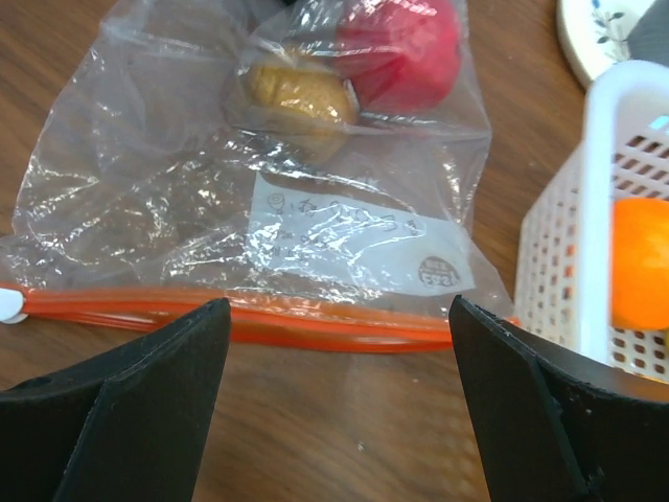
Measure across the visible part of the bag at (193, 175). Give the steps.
True size ≈ 26.9 cm
Endpoints: (25, 175), (479, 175)
Apparent size = 479 - 25 = 454 px
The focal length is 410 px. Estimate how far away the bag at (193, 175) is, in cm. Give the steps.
Depth = focal length * true size / apparent size = 410 * 26.9 / 454 = 24.3 cm
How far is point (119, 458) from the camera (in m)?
0.077
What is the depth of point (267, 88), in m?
0.248
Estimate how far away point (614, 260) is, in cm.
21.4
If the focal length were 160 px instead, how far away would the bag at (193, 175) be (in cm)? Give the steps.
Depth = focal length * true size / apparent size = 160 * 26.9 / 454 = 9.5 cm
